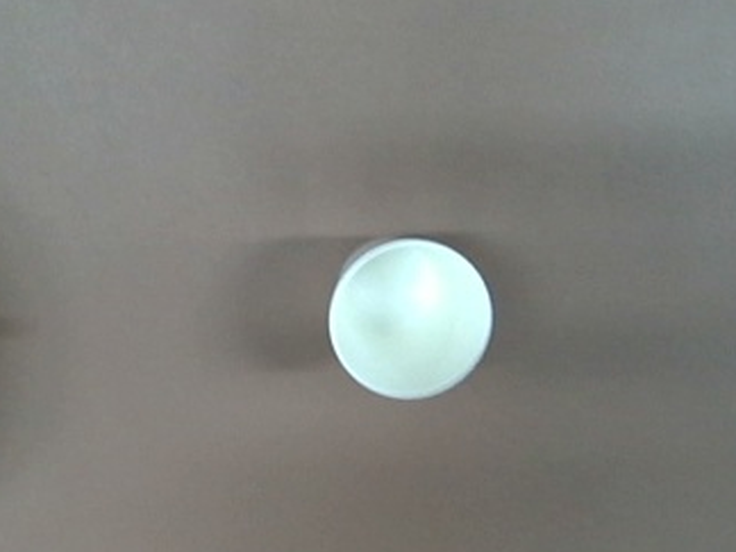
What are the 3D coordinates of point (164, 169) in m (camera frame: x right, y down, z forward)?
(-0.111, -0.058, 0.478)

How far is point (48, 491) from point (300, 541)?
157 millimetres

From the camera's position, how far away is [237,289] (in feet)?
1.62

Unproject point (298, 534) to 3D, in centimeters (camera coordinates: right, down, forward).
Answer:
(-4.2, 15.9, 52.7)

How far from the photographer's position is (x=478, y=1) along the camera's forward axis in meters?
0.48

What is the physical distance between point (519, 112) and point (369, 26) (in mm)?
93

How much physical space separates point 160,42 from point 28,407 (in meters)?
0.22

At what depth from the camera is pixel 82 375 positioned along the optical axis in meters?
0.49

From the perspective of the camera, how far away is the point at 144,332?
0.49m

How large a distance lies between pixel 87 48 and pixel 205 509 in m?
0.27

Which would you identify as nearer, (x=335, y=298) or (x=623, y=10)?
(x=335, y=298)

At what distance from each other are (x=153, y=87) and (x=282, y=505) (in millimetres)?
253

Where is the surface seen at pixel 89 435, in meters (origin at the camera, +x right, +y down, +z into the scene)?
(-0.165, 0.094, 0.500)

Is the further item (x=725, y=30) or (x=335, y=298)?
(x=725, y=30)

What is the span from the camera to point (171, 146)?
0.48m

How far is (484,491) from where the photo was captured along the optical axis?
0.54 m

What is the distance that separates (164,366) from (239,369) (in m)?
0.04

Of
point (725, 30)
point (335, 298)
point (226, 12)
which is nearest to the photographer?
point (335, 298)

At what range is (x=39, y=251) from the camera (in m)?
0.48

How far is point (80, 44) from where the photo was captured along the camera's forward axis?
0.46 metres

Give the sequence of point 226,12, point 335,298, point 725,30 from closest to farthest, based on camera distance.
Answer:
point 335,298
point 226,12
point 725,30

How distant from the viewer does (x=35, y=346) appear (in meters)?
0.49

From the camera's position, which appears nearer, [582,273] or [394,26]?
[394,26]
